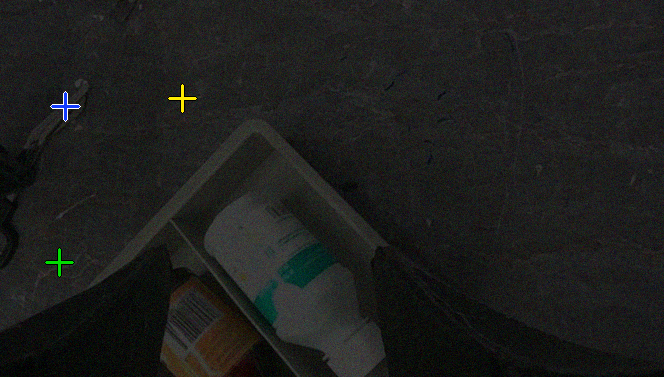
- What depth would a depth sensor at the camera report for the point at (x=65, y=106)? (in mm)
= 318
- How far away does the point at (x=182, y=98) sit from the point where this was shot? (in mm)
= 305
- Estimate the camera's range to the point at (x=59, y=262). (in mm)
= 305
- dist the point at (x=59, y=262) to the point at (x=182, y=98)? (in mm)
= 134
